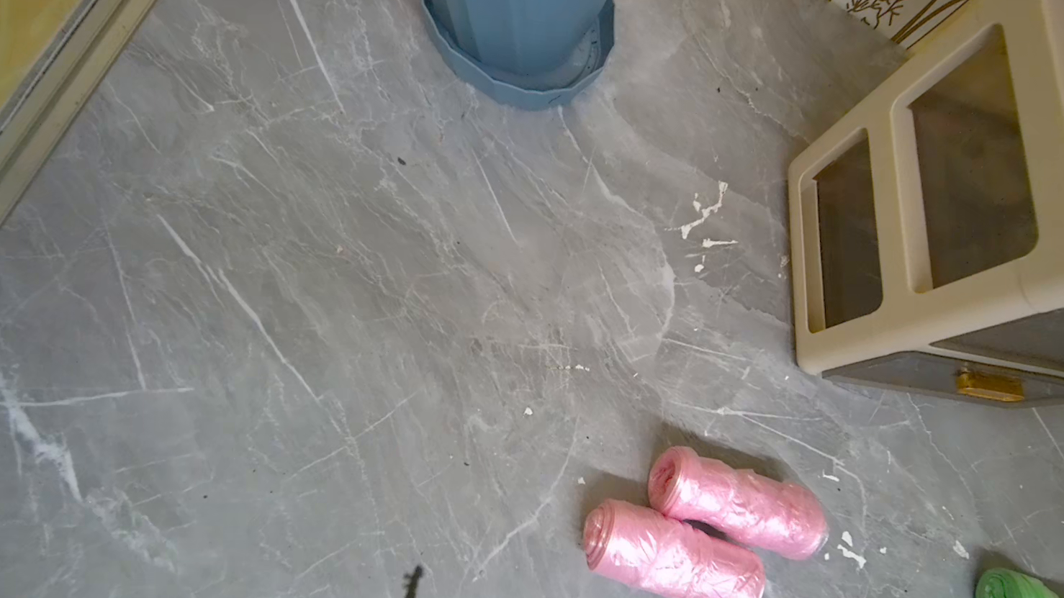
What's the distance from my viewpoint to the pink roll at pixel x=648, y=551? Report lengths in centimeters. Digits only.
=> 25.5
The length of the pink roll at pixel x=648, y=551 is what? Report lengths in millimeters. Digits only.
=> 103
